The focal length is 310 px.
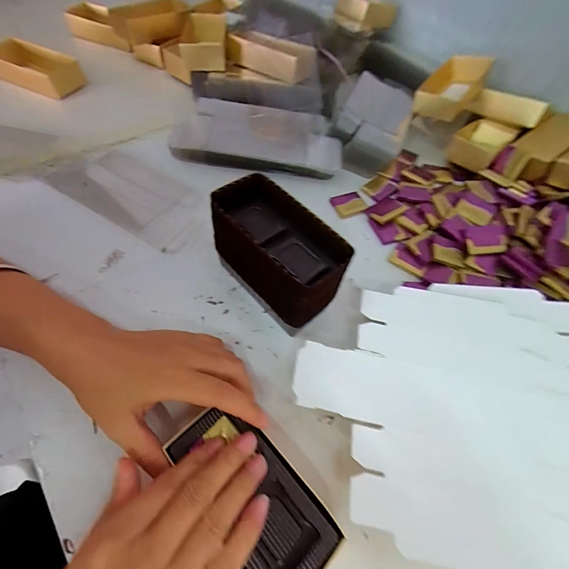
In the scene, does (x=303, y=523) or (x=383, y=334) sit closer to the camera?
(x=303, y=523)

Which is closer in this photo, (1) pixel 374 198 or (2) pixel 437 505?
(2) pixel 437 505

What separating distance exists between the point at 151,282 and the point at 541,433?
34.4cm

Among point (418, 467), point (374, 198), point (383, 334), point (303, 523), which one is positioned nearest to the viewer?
point (303, 523)

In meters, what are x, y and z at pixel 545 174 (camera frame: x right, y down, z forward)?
(0.323, -0.136, 0.383)

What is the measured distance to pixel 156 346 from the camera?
223 millimetres

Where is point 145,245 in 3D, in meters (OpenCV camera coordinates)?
(-0.143, -0.040, 0.320)

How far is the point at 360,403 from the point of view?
9.19 inches

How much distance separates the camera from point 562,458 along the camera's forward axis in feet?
0.74

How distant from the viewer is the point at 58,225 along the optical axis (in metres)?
0.33

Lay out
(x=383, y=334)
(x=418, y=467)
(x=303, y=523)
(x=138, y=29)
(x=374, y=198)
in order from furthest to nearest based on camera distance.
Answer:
1. (x=138, y=29)
2. (x=374, y=198)
3. (x=383, y=334)
4. (x=418, y=467)
5. (x=303, y=523)

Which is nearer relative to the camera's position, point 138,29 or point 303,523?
point 303,523

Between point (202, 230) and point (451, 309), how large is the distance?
0.26 meters

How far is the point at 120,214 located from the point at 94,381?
203 mm

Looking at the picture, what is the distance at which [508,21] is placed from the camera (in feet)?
1.56

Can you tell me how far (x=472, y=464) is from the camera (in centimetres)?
21.6

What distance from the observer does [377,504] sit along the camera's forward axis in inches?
7.78

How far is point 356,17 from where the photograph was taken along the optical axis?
0.45m

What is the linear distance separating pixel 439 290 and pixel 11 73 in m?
0.62

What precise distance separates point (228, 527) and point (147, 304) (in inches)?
7.49

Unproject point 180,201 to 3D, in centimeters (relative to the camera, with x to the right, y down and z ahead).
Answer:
(-11.8, -9.4, 35.2)

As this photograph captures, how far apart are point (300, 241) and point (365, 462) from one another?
16.8cm

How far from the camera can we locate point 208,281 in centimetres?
30.1
